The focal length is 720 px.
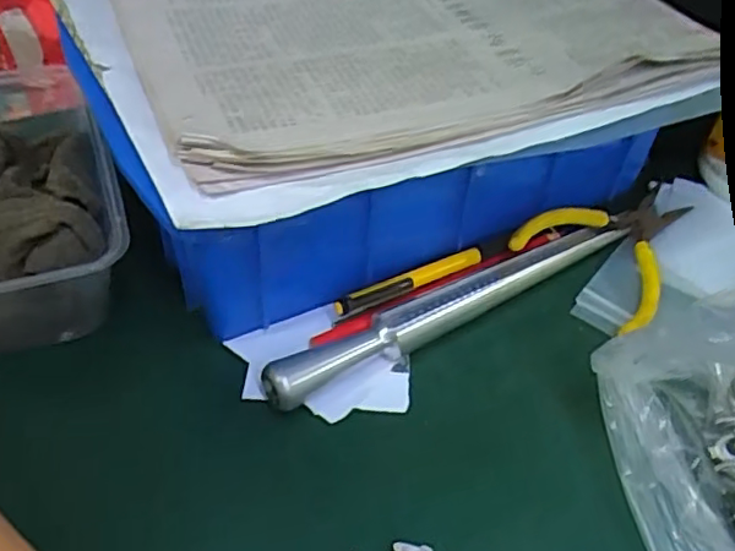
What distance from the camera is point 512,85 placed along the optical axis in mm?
331

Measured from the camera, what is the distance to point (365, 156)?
291 millimetres

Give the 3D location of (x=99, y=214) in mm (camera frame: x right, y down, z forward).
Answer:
(-123, -28, 328)

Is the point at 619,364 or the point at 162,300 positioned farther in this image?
the point at 162,300

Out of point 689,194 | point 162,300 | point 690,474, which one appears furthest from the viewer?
point 689,194

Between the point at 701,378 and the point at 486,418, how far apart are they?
106mm

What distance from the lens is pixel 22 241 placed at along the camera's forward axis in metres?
0.302

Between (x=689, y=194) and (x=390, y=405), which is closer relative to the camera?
(x=390, y=405)

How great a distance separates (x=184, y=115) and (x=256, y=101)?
32mm

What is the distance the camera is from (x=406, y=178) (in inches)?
11.37

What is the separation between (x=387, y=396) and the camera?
0.327 metres

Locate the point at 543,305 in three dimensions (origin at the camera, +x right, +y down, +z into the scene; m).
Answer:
(0.091, 0.016, 0.372)

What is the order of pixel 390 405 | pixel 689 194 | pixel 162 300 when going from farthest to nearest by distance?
pixel 689 194 → pixel 162 300 → pixel 390 405

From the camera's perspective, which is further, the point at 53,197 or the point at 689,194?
the point at 689,194

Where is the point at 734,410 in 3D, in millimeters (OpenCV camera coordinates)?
(162, 60, 317)

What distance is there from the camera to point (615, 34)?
0.358 meters

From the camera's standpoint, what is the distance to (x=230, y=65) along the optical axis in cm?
33.3

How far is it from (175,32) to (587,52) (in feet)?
0.673

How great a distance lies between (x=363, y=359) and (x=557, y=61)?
0.169 m

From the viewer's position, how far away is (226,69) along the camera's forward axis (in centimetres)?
33.0

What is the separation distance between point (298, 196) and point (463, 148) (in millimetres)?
76

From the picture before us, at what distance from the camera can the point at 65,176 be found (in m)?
0.334

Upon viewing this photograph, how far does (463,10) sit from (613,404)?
218 millimetres
